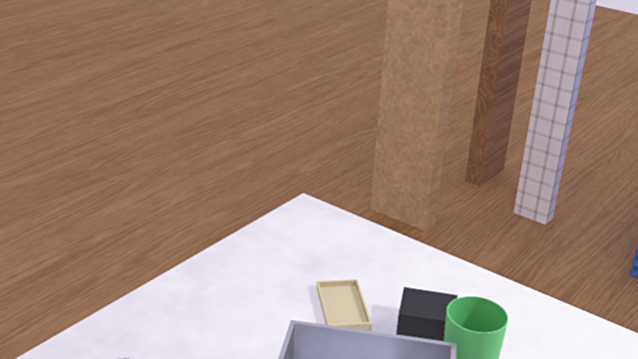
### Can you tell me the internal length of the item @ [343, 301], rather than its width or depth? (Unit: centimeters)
8.7

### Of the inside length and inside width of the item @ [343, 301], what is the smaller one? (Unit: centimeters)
4.8

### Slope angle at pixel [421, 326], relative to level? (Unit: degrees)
90

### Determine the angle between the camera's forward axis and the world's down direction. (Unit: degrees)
62

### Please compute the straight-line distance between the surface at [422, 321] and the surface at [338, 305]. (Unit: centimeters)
11.7

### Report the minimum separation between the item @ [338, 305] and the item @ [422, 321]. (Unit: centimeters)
3.0

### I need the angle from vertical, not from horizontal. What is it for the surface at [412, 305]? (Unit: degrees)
90

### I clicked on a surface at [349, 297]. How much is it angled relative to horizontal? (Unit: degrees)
0

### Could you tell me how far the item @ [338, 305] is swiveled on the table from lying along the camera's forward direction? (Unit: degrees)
10

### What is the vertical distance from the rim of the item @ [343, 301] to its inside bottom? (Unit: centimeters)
0.8

